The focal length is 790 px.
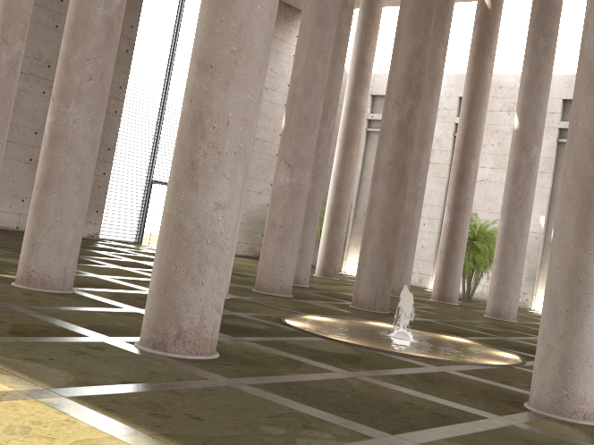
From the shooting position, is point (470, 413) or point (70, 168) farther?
point (70, 168)

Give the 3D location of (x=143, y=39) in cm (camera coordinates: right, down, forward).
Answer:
(-533, -638, 2775)

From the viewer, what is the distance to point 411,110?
16730 millimetres

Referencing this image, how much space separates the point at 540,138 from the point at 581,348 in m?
13.2

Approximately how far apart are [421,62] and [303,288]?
6.64m

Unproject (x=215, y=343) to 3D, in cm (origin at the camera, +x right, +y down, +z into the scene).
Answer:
(-85, 126, 847)

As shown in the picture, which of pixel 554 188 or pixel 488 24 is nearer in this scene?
pixel 488 24

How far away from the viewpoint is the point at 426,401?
7799mm

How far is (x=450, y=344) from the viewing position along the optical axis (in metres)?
13.0

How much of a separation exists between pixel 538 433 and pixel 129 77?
905 inches

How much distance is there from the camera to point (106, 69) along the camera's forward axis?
38.9ft

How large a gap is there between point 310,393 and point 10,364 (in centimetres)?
257

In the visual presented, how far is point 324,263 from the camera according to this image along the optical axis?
1038 inches

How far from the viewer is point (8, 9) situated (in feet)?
57.7

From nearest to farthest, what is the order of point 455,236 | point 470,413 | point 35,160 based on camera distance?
point 470,413 < point 455,236 < point 35,160

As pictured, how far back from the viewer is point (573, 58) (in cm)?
2658

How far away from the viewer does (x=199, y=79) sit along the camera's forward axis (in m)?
8.24

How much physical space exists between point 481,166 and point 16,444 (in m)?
25.4

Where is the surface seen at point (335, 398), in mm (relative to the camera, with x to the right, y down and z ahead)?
(360, 1598, 7319)

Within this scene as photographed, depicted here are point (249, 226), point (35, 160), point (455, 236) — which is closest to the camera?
point (455, 236)

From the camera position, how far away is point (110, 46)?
11868 millimetres

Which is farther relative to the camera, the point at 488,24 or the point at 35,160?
the point at 35,160

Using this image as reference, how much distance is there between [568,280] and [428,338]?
5528mm
